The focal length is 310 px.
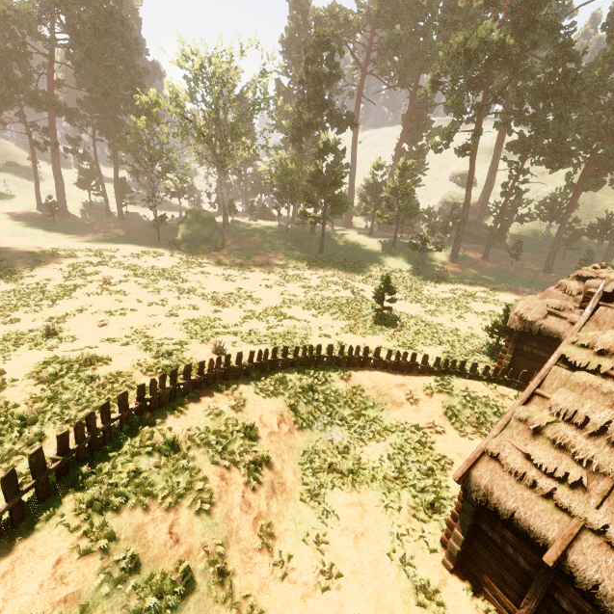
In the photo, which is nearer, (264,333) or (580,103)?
(264,333)

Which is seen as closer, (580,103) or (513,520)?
(513,520)

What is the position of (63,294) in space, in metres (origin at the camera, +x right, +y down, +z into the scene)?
(-16.35, -0.85, 20.71)

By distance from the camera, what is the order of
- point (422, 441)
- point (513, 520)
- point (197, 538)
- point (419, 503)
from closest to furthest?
point (513, 520)
point (197, 538)
point (419, 503)
point (422, 441)

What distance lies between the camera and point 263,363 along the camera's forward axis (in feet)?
47.4

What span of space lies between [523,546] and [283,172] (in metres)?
42.4

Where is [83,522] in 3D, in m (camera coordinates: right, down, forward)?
(-4.93, 4.76, 6.82)

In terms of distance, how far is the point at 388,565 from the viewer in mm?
8666

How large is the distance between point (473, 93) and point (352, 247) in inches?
948

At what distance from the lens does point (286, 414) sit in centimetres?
1295

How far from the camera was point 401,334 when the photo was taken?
68.2ft

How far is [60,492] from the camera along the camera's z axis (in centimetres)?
730

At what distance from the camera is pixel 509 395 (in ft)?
49.8

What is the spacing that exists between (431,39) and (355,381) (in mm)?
54897

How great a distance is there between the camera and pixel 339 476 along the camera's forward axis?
37.1ft

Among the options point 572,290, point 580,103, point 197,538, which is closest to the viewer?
point 197,538

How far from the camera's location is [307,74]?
122 feet

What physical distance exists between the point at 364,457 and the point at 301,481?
9.62ft

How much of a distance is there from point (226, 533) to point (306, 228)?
4545 centimetres

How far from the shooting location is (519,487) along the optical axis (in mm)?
7054

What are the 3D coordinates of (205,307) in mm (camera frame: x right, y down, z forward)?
(-7417, -6, 22622)

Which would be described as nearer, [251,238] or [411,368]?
[411,368]

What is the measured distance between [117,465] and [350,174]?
5748cm
